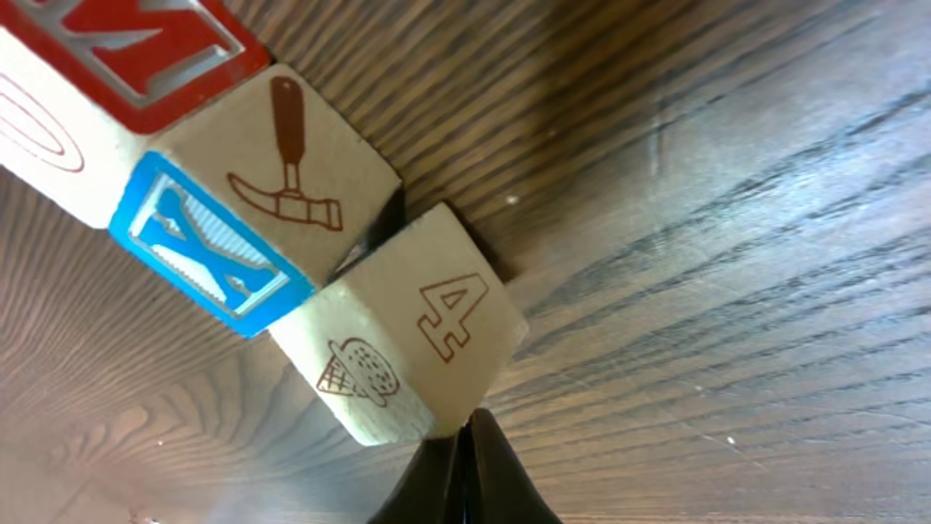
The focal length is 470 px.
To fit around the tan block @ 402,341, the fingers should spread 0.04m.
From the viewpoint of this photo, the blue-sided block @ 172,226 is 0.08m away.
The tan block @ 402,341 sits 0.08m from the camera.
